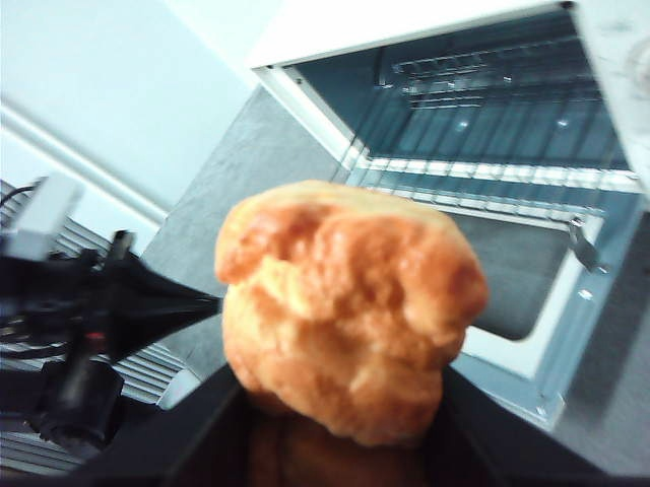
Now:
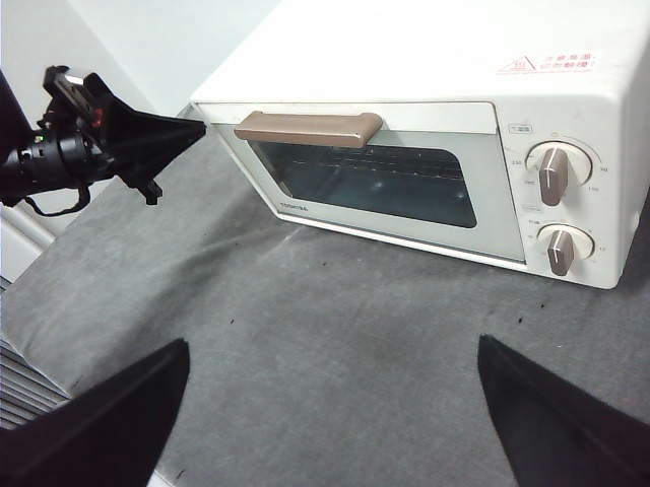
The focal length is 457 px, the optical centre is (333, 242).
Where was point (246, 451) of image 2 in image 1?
hidden
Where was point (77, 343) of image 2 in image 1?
hidden
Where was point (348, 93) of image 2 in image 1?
[397, 27]
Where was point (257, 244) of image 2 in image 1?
hidden
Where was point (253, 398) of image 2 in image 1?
hidden
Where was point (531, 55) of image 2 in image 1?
out of view
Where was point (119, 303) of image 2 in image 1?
hidden
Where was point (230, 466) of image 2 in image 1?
hidden
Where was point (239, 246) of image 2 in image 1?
hidden
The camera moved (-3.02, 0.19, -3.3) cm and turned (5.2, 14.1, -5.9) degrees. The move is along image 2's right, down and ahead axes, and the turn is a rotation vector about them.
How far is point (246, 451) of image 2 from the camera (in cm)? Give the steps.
Match in image 1: hidden, so can't triangulate
Depth ~ 40.3 cm
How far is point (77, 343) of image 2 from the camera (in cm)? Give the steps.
Match in image 1: hidden, so can't triangulate
Depth ~ 59.1 cm
